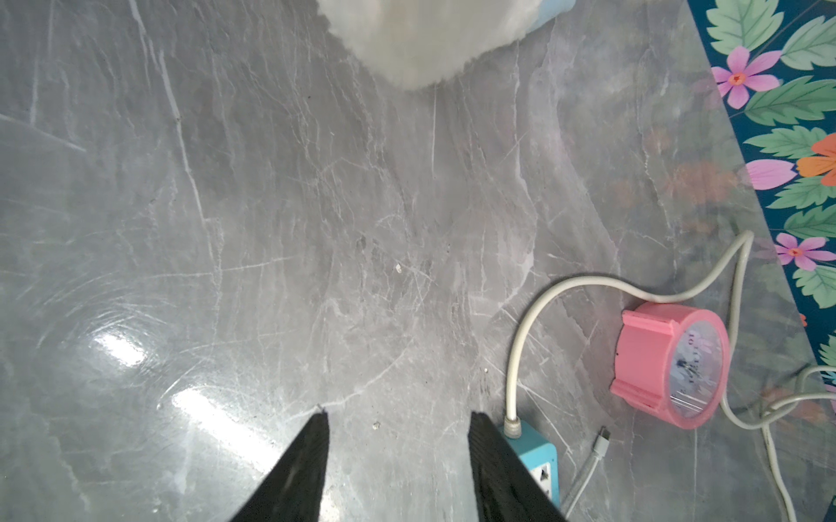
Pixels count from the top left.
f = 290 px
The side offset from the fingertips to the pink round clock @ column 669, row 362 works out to 23 centimetres to the right.
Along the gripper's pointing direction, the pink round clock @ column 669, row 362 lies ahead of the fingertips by 12 centimetres.
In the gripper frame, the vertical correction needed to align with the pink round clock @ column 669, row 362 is 10 centimetres down.
